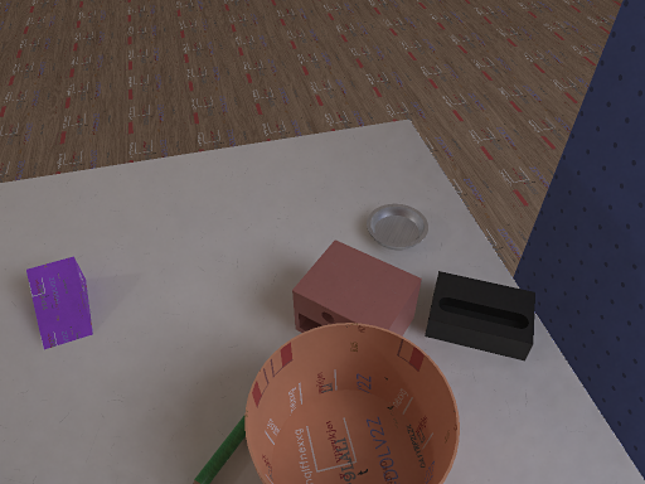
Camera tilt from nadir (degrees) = 43
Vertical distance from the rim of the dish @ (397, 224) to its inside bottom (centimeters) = 1
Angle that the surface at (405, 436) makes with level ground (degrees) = 0
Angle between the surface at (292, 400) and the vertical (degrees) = 10
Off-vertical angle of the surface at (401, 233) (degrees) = 90
